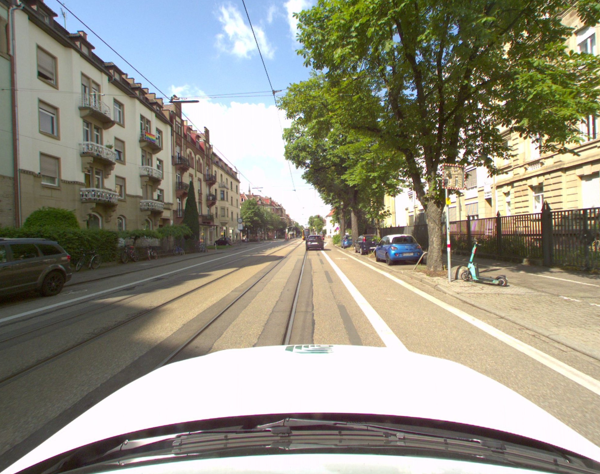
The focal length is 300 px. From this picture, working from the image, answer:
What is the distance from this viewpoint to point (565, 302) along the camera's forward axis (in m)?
5.92

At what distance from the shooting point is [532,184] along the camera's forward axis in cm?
1855

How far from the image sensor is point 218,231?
56520 mm

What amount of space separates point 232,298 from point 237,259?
13.0m

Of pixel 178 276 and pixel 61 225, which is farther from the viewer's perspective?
pixel 61 225

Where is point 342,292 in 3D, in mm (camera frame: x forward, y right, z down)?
(7690, 1112, 1430)

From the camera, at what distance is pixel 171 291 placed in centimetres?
869

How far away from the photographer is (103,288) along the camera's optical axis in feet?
32.9

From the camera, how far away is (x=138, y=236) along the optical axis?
23.5m

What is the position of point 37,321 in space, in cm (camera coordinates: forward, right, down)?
(595, -517, 163)

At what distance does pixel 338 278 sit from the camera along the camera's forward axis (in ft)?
33.3

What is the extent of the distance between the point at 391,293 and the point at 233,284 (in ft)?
15.7

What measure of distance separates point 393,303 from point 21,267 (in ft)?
31.2

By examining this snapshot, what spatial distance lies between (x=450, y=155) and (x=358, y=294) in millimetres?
6124

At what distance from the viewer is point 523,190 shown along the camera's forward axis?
19.5 meters

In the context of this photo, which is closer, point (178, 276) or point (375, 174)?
point (178, 276)

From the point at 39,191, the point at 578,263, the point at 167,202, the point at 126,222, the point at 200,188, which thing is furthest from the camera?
the point at 200,188

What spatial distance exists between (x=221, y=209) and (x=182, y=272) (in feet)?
150

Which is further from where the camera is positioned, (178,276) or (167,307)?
(178,276)

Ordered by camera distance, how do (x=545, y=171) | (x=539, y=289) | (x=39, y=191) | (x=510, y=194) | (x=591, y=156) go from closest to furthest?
(x=539, y=289) → (x=591, y=156) → (x=545, y=171) → (x=39, y=191) → (x=510, y=194)

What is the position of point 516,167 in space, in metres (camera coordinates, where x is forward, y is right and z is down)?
(19.92, 14.88, -4.73)

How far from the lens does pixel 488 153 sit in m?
10.6

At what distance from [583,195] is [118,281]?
2284 centimetres
